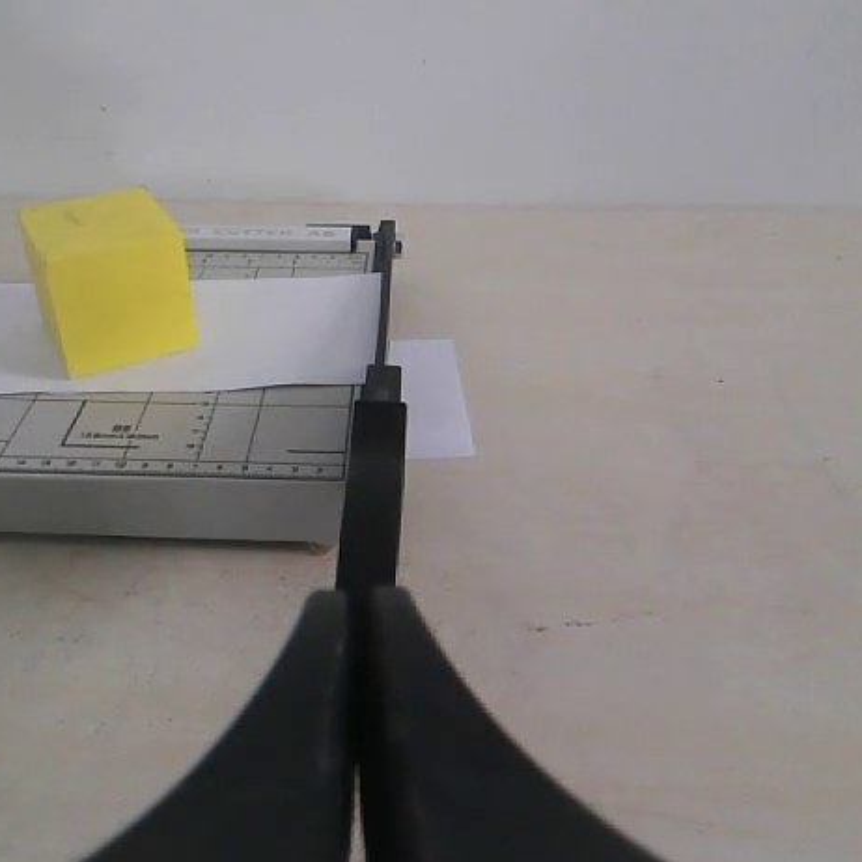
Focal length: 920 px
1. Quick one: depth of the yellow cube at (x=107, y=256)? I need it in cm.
39.7 centimeters
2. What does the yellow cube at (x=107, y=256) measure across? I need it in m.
0.065 meters
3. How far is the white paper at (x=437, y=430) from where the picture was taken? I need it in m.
0.447 meters
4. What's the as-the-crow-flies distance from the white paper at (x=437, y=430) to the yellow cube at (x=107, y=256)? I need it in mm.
172 millimeters
